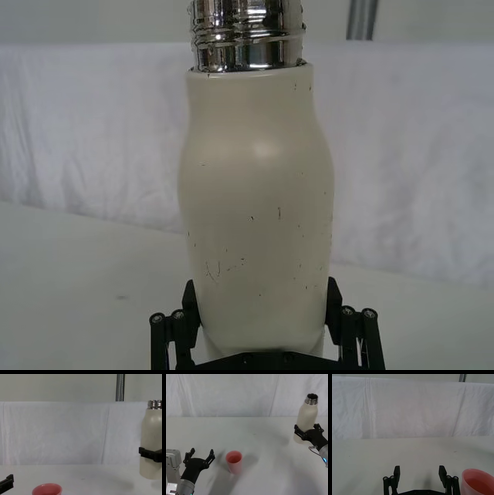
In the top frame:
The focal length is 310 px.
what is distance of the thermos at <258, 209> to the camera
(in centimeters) 10.7 centimeters
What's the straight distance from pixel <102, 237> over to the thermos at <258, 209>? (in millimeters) 484 millimeters
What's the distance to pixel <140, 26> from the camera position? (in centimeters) 56.1 centimeters
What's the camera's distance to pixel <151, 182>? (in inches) 23.0 inches
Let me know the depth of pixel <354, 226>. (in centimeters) 49.3 centimeters
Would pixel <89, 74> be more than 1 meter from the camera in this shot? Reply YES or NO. NO
